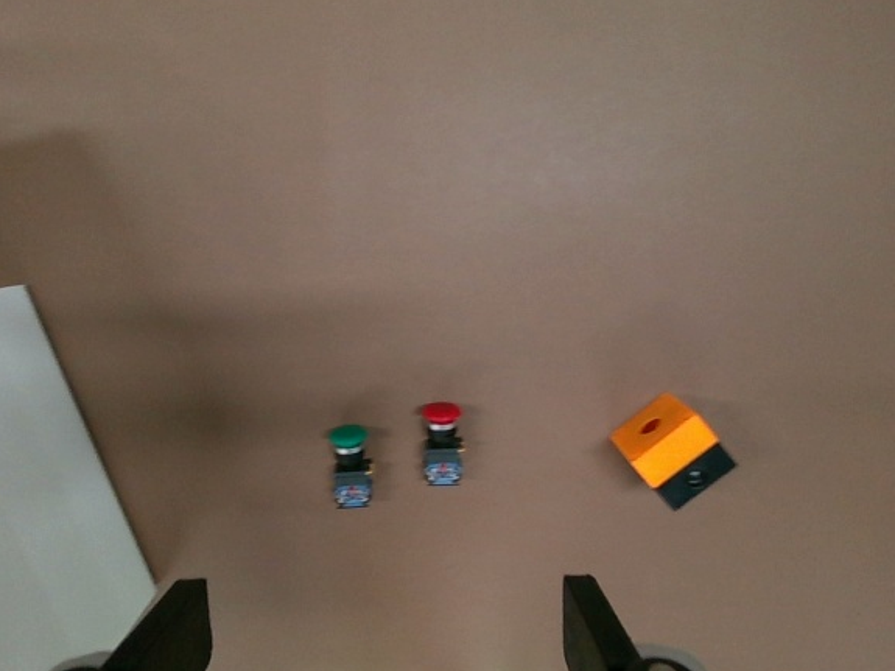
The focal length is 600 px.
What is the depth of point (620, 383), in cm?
59.8
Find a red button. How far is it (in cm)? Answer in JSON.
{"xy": [441, 413], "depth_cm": 58.1}
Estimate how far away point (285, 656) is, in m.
0.684
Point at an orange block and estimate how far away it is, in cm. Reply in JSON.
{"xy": [665, 436], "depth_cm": 53.5}
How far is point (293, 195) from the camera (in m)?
0.557
